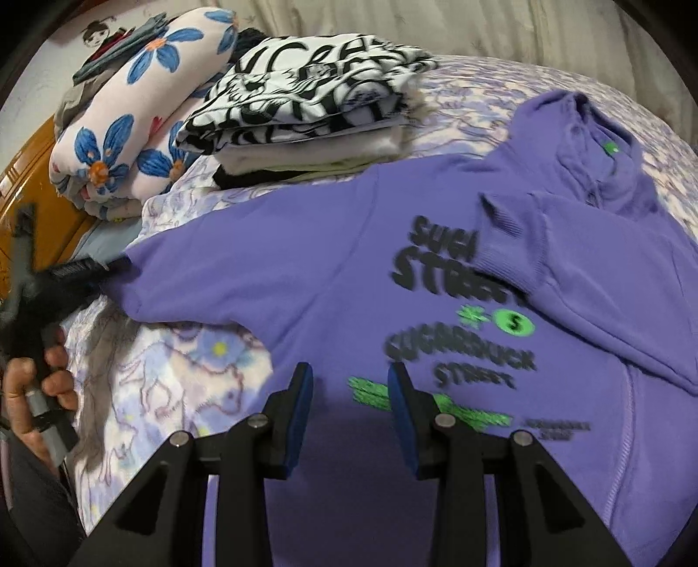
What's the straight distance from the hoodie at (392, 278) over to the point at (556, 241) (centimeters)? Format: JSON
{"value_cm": 12.5}

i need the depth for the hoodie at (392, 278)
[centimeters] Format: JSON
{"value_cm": 17.4}

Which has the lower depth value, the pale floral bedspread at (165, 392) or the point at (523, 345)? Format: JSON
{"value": "point at (523, 345)"}

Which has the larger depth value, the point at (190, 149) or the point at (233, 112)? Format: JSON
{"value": "point at (190, 149)"}

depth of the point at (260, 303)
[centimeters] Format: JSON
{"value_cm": 17.6}

